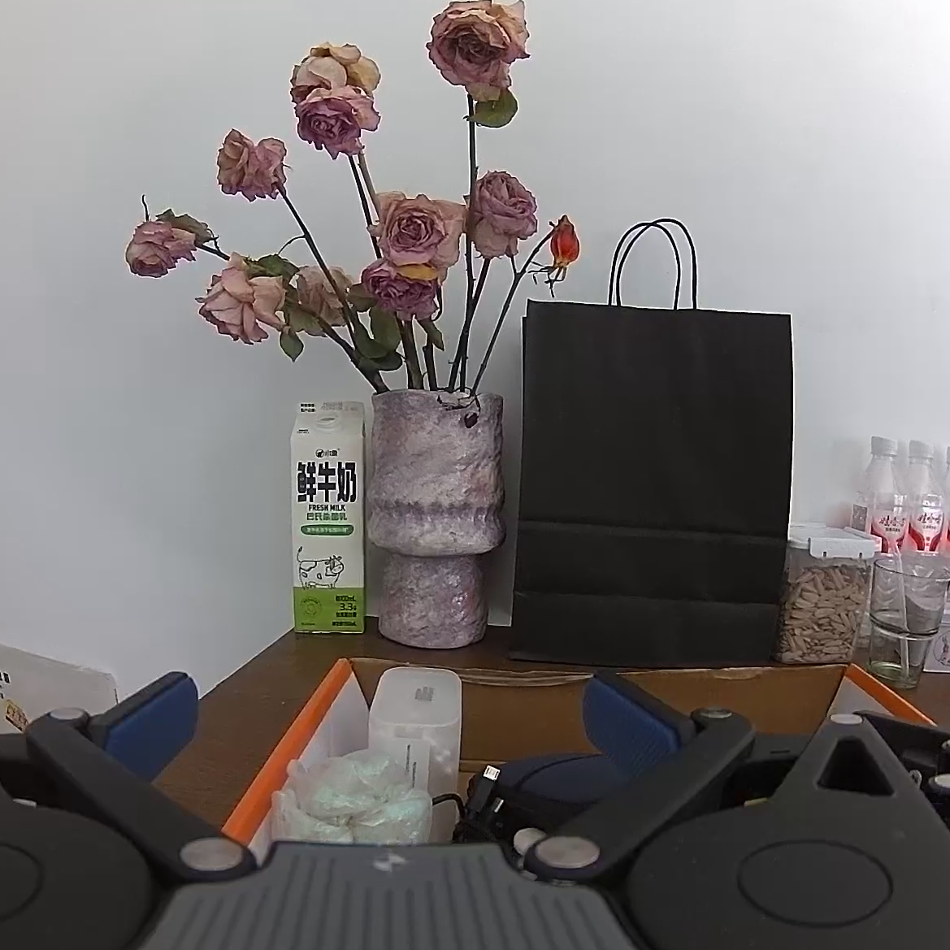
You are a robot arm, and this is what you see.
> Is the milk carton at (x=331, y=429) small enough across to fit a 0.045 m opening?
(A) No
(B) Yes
(A)
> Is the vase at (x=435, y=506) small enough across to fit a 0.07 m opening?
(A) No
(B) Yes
(A)
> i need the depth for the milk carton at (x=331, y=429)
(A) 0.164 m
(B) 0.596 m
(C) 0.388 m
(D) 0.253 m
(B)
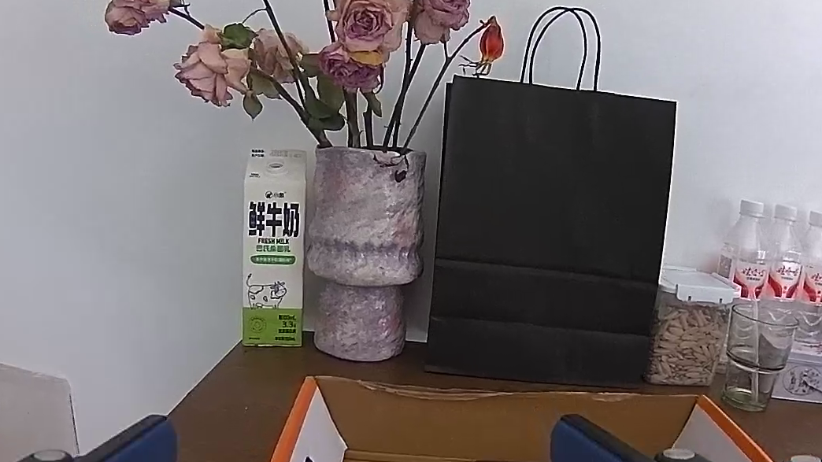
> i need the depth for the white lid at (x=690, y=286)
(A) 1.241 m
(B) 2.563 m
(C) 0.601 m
(C)
